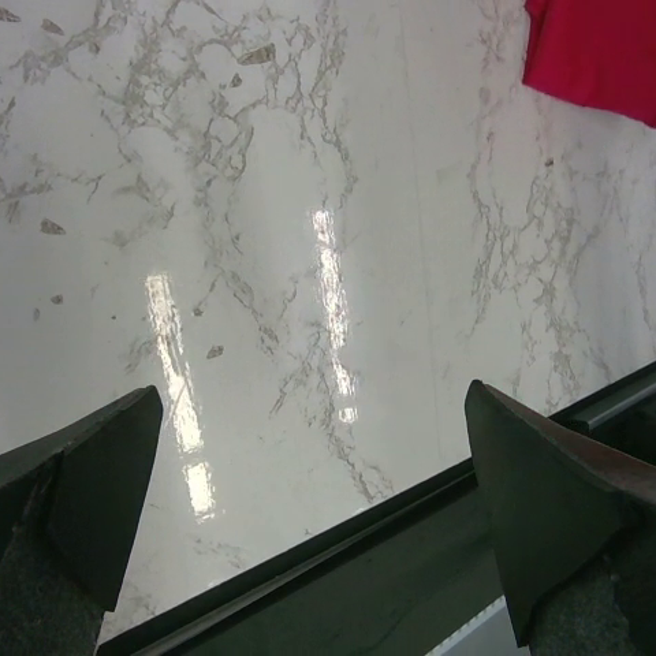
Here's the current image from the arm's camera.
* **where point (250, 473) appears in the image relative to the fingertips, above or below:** below
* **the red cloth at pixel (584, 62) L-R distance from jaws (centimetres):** 22 right
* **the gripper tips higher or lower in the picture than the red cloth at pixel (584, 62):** lower
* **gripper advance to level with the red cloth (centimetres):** 37
